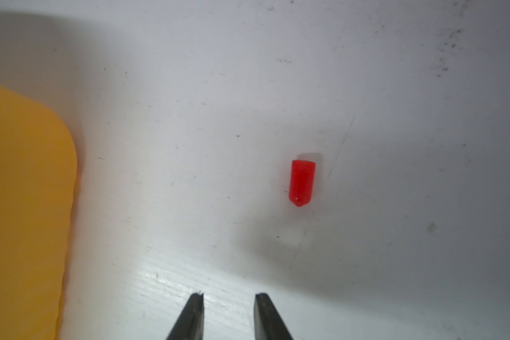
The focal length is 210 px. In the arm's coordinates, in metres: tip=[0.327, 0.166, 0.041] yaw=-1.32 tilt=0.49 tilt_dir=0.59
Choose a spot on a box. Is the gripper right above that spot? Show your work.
Box: at (5, 210)
Going straight down, the gripper lands at: (235, 273)
Offset right in the image ~ -0.104 m
Offset up in the image ~ 0.039 m
Image right, in the arm's axes = (cos(yaw), sin(yaw)) = (cos(-1.32), sin(-1.32)) = (0.248, -0.969)
Image up, in the arm's axes = (-sin(yaw), cos(yaw)) = (0.969, 0.248)
Move = offset right * image right + offset up * image up = -0.104 * (0.248, -0.969) + 0.039 * (0.969, 0.248) = (0.012, 0.110) m
Goal = tip + move = (0.327, 0.166) + (0.012, 0.110) = (0.339, 0.276) m
Length of the move = sqrt(0.012**2 + 0.110**2) = 0.111 m
Lined up (within 0.02 m)? 0.111 >= 0.02, so no
